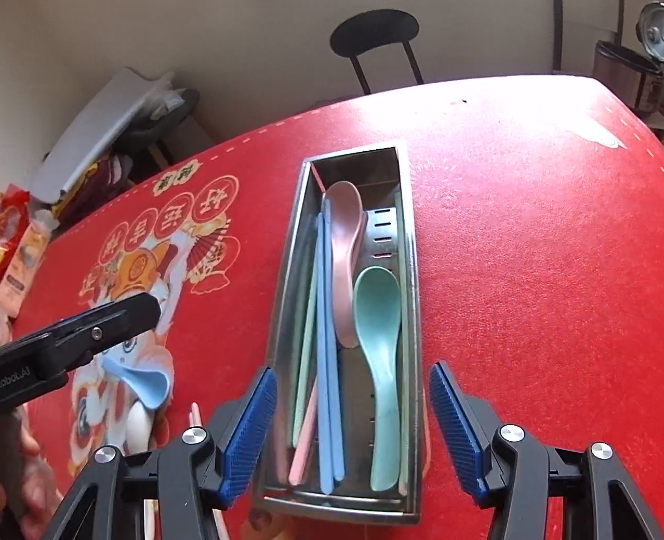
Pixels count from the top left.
Q: When you look at this photo, can you tell me which of the two, the spot at 173,210 or the spot at 235,248, is positioned farther away from the camera that took it? Tell me briefly.
A: The farther one is the spot at 173,210.
Q: When you look at this photo, can you tell me which of the two, the spot at 350,63 or the spot at 92,447, is positioned farther away from the camera that took it? Tell me briefly.
A: The farther one is the spot at 350,63.
Q: What's the camera's distance to the spot at 388,137? Tell me briefly.
A: 0.344m from the camera.
Q: What's the z-distance of the spot at 198,298 from the camera? Tell me briefly.
A: Depth: 0.303m.
